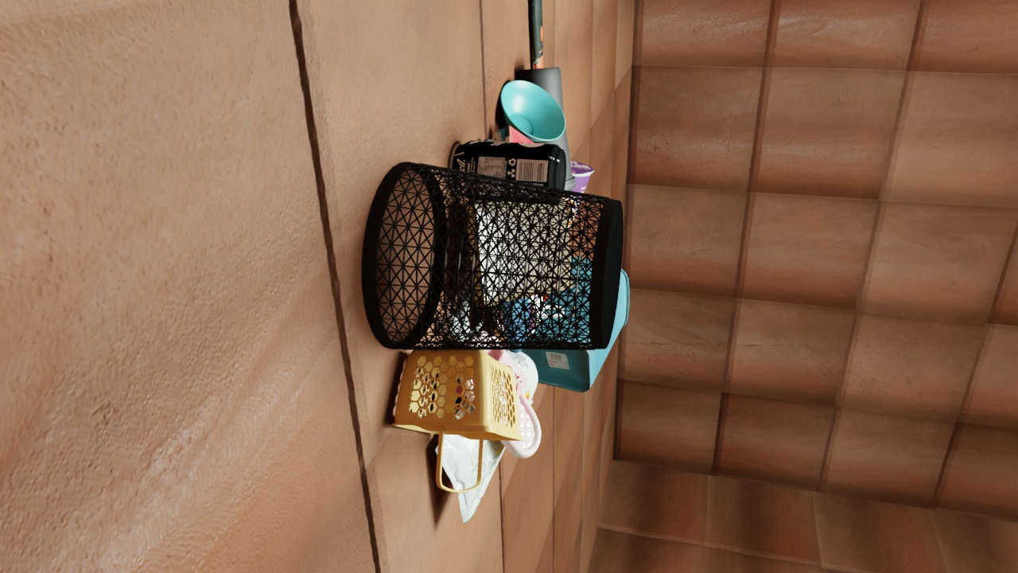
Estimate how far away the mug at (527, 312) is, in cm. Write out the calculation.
Edge pixels: (501, 325), (562, 309)
Actual size across the view ≈ 10.7 cm
Size in the image = √((562 - 501)² + (325 - 309)²) = 63 px
Focal length ≈ 730 px
Depth = focal length · actual size / size in the image = 730 · 10.7 / 63 = 124.0 cm
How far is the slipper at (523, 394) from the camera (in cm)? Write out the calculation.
Edge pixels: (509, 350), (524, 459)
Actual size across the view ≈ 16.2 cm
Size in the image = √((524 - 509)² + (459 - 350)²) = 110 px
Depth = focal length · actual size / size in the image = 730 · 16.2 / 110 = 107.5 cm
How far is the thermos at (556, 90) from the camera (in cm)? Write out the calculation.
Edge pixels: (551, 67), (566, 190)
Actual size across the view ≈ 21.8 cm
Size in the image = √((566 - 551)² + (190 - 67)²) = 124 px
Depth = focal length · actual size / size in the image = 730 · 21.8 / 124 = 128.3 cm
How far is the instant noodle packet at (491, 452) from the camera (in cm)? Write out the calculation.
Edge pixels: (523, 352), (463, 522)
Actual size across the view ≈ 27.4 cm
Size in the image = √((523 - 463)² + (522 - 352)²) = 180 px
Depth = focal length · actual size / size in the image = 730 · 27.4 / 180 = 111.1 cm
